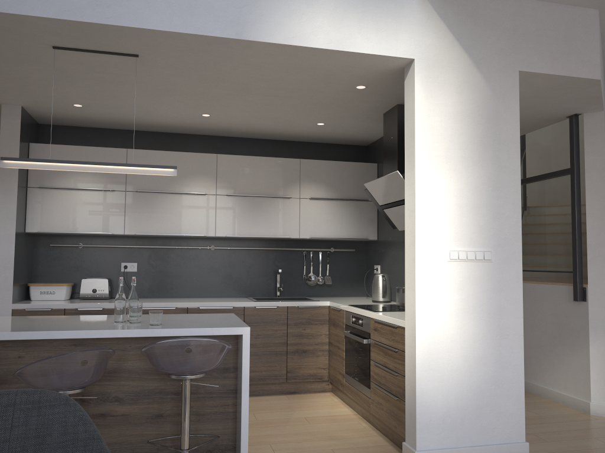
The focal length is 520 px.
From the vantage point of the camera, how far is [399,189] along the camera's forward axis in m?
4.15

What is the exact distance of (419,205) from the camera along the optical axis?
3.23 meters

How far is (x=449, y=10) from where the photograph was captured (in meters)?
3.37

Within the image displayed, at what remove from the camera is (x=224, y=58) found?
10.9 ft

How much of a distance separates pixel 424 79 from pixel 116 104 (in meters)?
2.51

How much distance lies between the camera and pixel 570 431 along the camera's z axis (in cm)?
383

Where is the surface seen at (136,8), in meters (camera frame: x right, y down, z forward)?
(-0.92, -1.21, 2.89)

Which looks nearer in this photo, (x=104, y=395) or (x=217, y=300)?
(x=104, y=395)

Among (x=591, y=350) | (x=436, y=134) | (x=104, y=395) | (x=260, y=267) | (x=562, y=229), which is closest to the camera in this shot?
(x=104, y=395)

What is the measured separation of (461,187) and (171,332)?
6.43ft

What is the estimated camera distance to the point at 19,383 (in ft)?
9.24

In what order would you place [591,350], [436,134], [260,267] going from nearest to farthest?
[436,134] → [591,350] → [260,267]

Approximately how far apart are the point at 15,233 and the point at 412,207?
3.22 metres

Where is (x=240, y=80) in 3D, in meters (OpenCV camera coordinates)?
(-0.44, -1.04, 3.72)

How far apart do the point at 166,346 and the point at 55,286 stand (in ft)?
8.40

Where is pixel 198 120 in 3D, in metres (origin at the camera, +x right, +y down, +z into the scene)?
(-0.95, -0.97, 4.77)

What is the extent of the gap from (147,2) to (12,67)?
1.25 m

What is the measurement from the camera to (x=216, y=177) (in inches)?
198

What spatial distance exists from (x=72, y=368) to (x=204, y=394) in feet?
2.68

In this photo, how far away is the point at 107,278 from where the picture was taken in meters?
4.91

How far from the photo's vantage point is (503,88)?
3.43 metres

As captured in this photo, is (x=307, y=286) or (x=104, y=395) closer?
(x=104, y=395)

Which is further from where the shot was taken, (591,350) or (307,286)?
(307,286)
